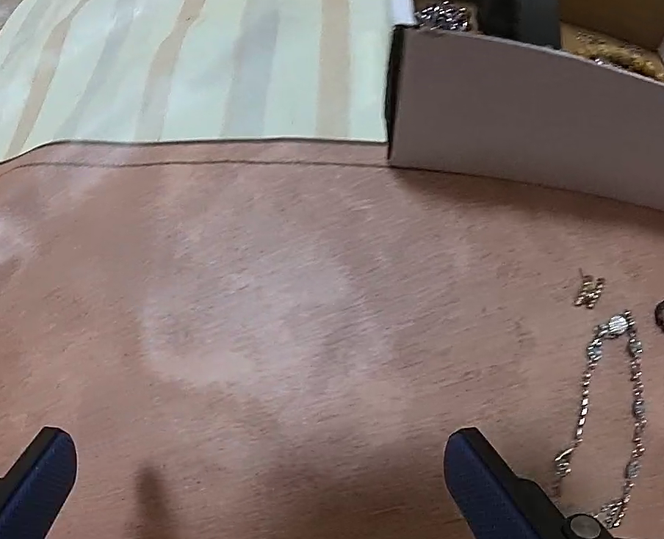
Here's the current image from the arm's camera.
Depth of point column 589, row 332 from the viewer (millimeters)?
146

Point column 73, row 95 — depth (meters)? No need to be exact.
0.19

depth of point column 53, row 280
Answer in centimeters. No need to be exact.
15

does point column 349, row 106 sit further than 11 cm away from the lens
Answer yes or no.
yes

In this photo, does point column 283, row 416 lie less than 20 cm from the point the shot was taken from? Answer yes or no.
yes

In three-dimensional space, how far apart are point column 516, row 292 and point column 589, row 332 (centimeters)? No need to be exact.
3

